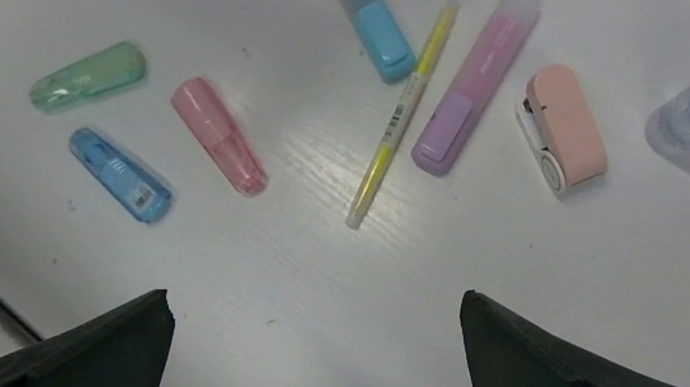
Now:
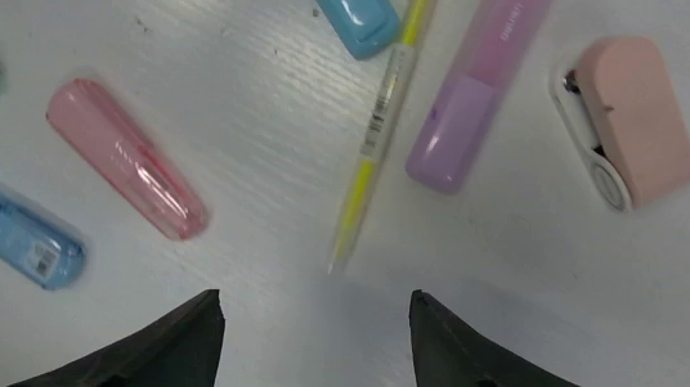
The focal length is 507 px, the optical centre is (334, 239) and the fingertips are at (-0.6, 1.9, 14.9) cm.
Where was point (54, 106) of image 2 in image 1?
[177, 92]
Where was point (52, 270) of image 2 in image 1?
[147, 204]
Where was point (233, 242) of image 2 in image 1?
[282, 200]
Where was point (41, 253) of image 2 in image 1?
[143, 191]
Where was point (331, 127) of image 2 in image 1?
[363, 130]
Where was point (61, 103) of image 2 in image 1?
[183, 91]
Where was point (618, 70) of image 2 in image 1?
[549, 82]
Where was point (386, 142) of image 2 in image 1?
[399, 139]
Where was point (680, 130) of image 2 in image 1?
[592, 127]
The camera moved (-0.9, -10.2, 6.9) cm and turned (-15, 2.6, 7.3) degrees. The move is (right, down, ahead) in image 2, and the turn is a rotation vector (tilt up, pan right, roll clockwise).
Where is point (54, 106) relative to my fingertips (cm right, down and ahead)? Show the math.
In image 1: (177, 92)
Lens distortion: small
Without the rotation = (177, 92) rotated by (15, -2.6, -7.3) degrees = (102, -44)
Shift in y = -44 - 106 = -150 px
Pixels from centre = -44 - 239 = -283 px
Depth = (focal length * move down - pixels from centre * move ahead) / shift = (507 * (-10.2) - (-283) * 6.9) / (-150) = (-5171.4 - (-1952.7)) / (-150) = -3218.7 / (-150) = 21.5 cm
Right of the camera = (x - centre x) * depth / focal length = (54 - 334) * 21.5 / 507 = -11.9 cm
Down from the camera = (y - centre y) * depth / focal length = (106 - 239) * 21.5 / 507 = -5.6 cm
Offset = (right, down, depth) - fingertips = (-11.9, -5.6, 21.5) - (-0.6, 1.9, 14.9) = (-11.3, -7.5, 6.6) cm
Is that point where the fingertips would close? no
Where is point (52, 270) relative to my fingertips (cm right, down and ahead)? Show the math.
In image 1: (147, 204)
Lens distortion: small
Without the rotation = (147, 204) rotated by (15, -2.6, -7.3) degrees = (98, 91)
Shift in y = 91 - 270 = -179 px
Pixels from centre = 91 - 239 = -148 px
Depth = (focal length * move down - pixels from centre * move ahead) / shift = (507 * (-10.2) - (-148) * 6.9) / (-179) = (-5171.4 - (-1021.2)) / (-179) = -4150.2 / (-179) = 23.2 cm
Right of the camera ~ -13.1 cm
Down from the camera ~ 1.4 cm
Offset = (right, down, depth) - fingertips = (-13.1, 1.4, 23.2) - (-0.6, 1.9, 14.9) = (-12.5, -0.5, 8.3) cm
Is that point where the fingertips would close? no
